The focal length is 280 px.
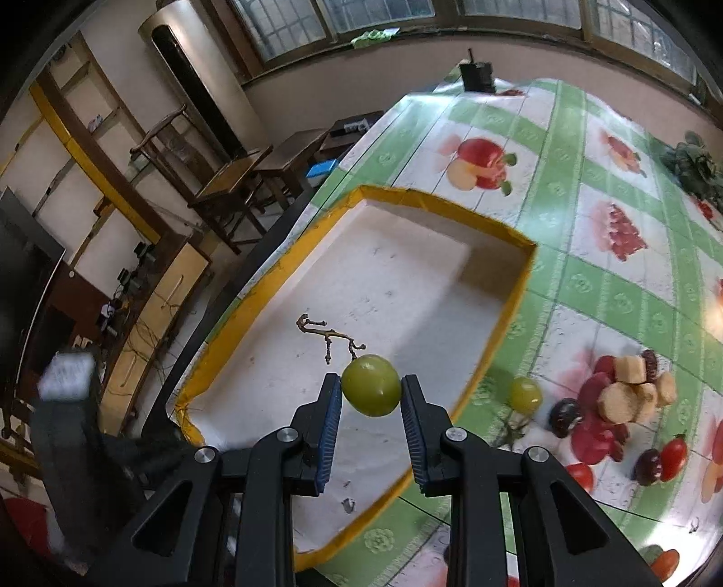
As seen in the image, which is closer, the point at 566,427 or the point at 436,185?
the point at 566,427

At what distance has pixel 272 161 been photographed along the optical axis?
3.738 ft

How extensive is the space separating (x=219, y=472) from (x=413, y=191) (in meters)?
0.24

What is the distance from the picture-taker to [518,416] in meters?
0.17

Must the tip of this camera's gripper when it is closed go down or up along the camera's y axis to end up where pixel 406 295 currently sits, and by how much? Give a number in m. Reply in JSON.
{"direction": "up", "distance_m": 0.049}

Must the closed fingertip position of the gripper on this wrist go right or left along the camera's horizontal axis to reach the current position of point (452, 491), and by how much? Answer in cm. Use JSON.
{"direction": "right", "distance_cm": 2.3}

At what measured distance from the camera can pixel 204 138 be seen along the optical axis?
1.21 metres

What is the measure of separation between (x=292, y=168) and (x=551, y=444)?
4.170 feet

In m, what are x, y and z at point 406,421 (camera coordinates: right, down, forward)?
(0.014, 0.042, 0.099)

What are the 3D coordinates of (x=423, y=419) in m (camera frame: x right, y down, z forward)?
(0.019, 0.037, 0.089)

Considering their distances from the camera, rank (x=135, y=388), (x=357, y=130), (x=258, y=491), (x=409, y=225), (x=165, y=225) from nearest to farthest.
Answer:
(x=258, y=491) < (x=409, y=225) < (x=357, y=130) < (x=135, y=388) < (x=165, y=225)

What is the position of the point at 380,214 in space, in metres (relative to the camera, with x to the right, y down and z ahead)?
(0.012, -0.100, 0.279)

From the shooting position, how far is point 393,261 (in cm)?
25.2

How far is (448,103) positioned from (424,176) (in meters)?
0.15

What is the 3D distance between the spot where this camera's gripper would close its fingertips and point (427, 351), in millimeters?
90

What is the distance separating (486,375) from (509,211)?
0.580 feet

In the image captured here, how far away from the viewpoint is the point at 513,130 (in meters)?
0.27

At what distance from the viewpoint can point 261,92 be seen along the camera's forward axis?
4.107 ft

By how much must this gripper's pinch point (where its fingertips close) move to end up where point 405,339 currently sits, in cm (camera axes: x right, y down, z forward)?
(2.8, -1.4, 8.8)

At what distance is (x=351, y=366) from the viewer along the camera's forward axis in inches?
4.63

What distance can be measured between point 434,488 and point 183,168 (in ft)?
6.01

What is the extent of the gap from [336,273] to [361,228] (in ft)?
0.19

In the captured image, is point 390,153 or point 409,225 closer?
point 409,225

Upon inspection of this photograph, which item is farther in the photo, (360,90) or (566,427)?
(360,90)

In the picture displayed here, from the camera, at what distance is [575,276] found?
20.1 centimetres

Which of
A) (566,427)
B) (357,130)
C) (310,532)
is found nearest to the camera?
(566,427)

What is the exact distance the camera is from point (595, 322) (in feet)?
0.58
